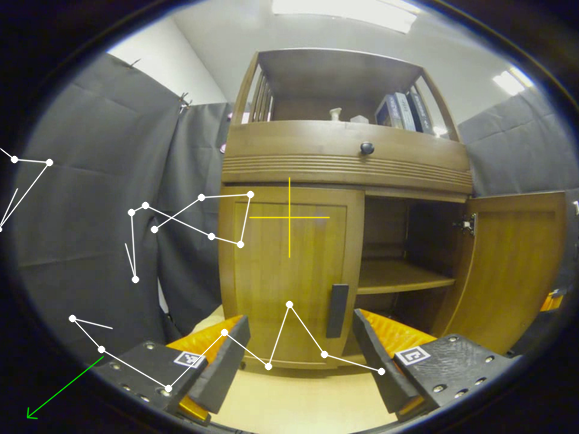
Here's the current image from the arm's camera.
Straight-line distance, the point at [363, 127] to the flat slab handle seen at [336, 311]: 438 mm.
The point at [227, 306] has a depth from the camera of 385 mm.
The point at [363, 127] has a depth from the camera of 358 mm.
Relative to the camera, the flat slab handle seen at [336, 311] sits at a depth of 327 mm.
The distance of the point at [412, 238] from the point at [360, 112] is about 659 mm.
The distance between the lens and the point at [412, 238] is 633 mm.
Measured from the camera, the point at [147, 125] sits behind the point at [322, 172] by 391 mm.
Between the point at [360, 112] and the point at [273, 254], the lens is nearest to the point at [273, 254].
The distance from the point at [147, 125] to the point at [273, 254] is 1102 mm.
